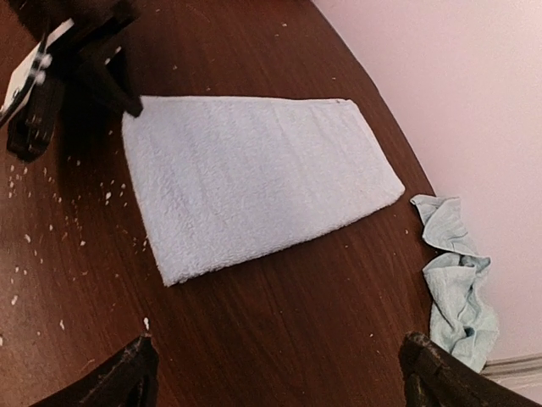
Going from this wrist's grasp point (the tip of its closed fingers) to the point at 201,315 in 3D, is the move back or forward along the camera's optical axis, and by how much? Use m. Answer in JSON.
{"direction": "forward", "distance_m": 0.117}

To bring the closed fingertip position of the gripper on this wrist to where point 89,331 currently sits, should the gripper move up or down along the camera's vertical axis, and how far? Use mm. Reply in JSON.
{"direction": "down", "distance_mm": 37}

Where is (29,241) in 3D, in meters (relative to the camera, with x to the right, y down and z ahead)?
(-0.183, 0.029, 0.158)

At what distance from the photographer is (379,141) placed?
0.45 m

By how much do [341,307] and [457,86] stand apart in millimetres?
425

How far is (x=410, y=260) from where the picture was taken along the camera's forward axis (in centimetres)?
37.3

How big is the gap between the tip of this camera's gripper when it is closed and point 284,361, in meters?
0.16

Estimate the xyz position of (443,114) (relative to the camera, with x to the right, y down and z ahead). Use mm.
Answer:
(307, -160, 447)

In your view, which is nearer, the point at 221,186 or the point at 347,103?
the point at 221,186

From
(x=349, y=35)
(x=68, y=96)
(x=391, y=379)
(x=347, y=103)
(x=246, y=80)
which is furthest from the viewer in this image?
(x=349, y=35)

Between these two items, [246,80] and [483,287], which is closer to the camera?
[246,80]

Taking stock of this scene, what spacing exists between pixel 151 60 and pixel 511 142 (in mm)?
543

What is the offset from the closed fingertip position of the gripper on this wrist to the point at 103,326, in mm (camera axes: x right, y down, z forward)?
(-124, 35, 75)

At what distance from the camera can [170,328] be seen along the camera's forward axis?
192mm

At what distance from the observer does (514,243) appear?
0.38 metres

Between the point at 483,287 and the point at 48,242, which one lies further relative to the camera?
the point at 483,287

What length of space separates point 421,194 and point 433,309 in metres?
0.20

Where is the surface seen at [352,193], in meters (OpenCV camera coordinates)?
(0.092, -0.009, 0.335)

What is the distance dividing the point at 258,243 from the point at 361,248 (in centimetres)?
14.5

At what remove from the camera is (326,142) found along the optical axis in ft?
1.13

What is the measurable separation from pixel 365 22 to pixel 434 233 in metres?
0.45

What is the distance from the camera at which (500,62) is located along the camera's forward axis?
1.095 feet

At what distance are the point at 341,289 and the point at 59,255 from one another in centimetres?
26.5

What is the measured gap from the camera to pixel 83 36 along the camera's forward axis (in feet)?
0.47

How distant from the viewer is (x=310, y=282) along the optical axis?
0.895 ft

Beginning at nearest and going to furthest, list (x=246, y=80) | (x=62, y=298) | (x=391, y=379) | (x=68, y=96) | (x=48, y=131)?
(x=48, y=131), (x=62, y=298), (x=68, y=96), (x=391, y=379), (x=246, y=80)

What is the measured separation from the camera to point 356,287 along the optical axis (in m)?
0.30
